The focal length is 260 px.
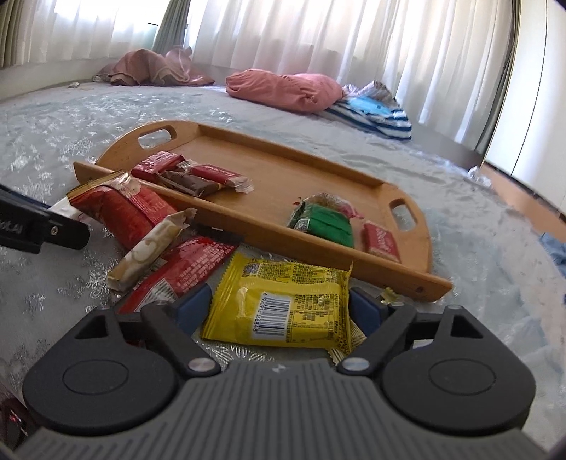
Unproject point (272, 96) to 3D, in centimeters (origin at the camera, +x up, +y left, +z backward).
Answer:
(54.6, 2.9, -102.8)

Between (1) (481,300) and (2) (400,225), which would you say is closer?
(1) (481,300)

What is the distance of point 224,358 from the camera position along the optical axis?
0.12m

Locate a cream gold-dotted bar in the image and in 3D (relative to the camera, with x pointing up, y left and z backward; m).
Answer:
(149,253), at (-0.016, 0.073, -0.135)

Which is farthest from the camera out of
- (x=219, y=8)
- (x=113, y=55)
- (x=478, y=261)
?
(x=219, y=8)

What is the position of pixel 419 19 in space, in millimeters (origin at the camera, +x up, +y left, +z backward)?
(1315, -887, -1113)

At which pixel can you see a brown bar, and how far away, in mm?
(191, 177), 225 mm

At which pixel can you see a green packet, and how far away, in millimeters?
[324, 225], 213 millimeters

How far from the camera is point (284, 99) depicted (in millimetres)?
1021

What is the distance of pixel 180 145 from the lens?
1.154ft

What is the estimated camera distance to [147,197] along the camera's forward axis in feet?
0.53

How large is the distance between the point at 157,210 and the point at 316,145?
0.48m

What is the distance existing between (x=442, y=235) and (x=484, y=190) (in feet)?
2.89

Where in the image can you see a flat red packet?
[191,265]

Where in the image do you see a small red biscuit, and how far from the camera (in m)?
(382, 242), 0.242 m

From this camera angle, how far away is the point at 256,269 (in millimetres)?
168

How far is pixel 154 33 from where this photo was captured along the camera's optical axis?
1298 mm

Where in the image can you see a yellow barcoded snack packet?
(283, 304)

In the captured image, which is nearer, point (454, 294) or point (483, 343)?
point (483, 343)

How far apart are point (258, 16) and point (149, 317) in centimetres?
188.2

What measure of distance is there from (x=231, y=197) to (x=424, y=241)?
197 millimetres

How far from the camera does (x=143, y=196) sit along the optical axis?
0.16 m

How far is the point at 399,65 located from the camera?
1.32 metres
